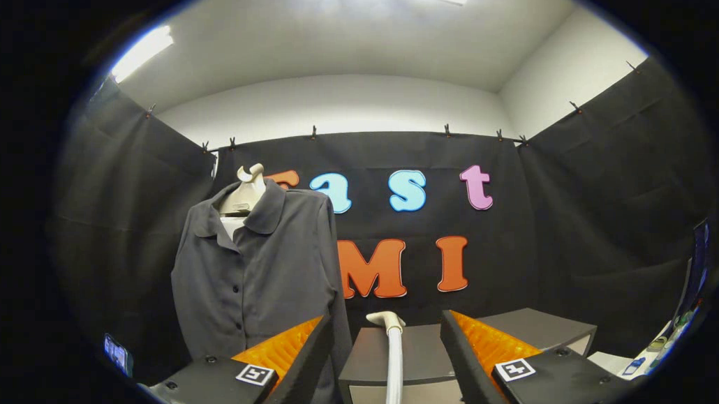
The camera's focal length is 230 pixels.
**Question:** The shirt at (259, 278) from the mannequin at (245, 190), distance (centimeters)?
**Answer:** 26.4

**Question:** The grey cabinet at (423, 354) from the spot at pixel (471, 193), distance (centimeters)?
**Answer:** 109.4

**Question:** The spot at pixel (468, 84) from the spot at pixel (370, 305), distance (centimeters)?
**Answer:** 261.5

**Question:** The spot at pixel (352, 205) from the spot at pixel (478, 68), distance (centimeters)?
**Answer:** 214.9

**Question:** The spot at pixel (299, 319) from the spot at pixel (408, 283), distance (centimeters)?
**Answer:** 80.6

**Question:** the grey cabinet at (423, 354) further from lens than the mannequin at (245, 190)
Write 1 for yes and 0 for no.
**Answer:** 0

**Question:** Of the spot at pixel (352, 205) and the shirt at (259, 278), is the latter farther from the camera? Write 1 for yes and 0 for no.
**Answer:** 0

